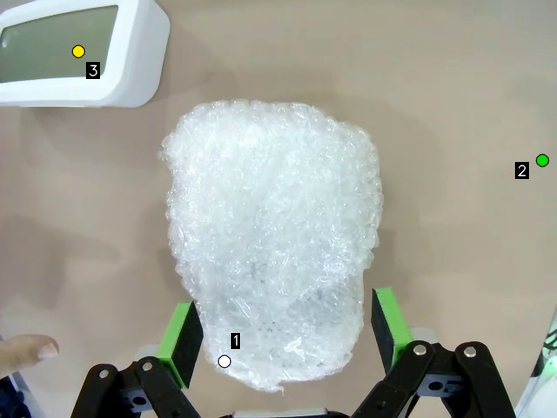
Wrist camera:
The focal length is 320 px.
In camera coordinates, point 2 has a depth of 178 millimetres.
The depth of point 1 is 161 millimetres.
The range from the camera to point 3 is 129 millimetres.
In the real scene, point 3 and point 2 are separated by 313 millimetres, point to point.
